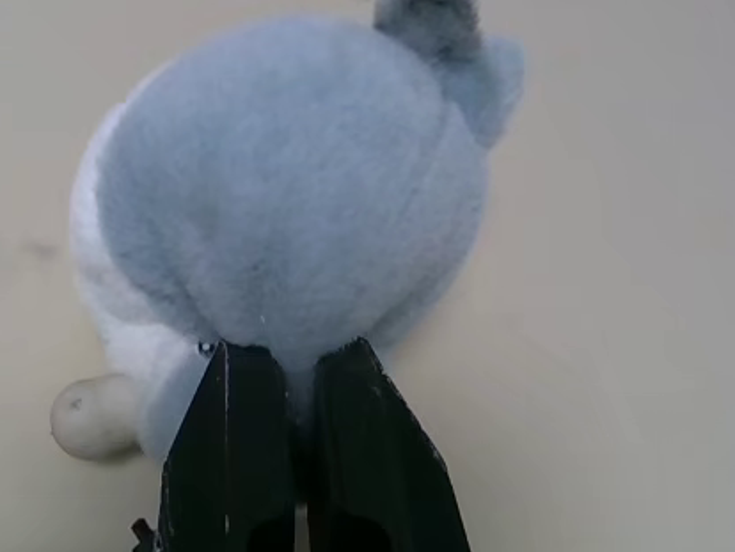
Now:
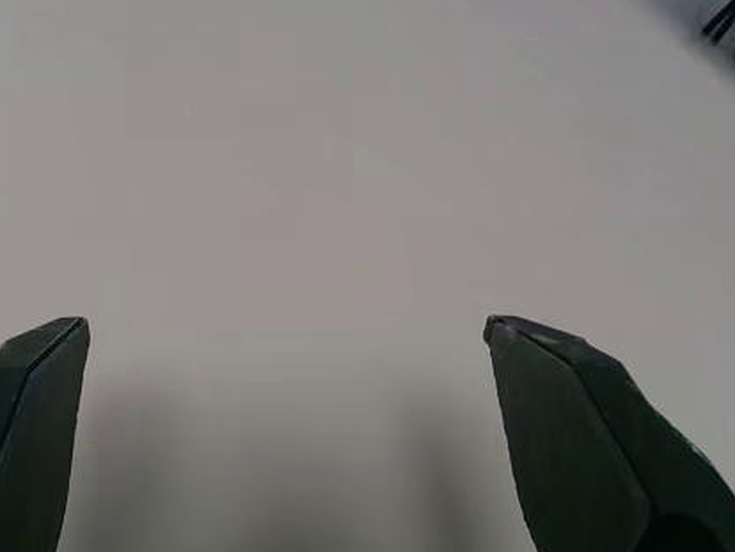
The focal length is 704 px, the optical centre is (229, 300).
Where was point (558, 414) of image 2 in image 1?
on the gripper
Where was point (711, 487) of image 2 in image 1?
on the gripper
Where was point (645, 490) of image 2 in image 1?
on the gripper
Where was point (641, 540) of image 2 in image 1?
on the gripper
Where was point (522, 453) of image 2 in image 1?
on the gripper
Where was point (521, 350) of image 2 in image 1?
on the gripper
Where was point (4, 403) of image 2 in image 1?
on the gripper
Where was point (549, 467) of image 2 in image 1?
on the gripper
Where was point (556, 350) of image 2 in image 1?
on the gripper
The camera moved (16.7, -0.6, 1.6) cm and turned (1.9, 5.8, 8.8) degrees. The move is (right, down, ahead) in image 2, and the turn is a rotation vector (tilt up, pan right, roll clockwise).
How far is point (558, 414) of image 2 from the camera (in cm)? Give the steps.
Match in image 1: it moves with the camera, so can't triangulate
Depth ~ 9.9 cm
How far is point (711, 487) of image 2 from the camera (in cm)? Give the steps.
Match in image 1: it moves with the camera, so can't triangulate
Depth ~ 7.7 cm
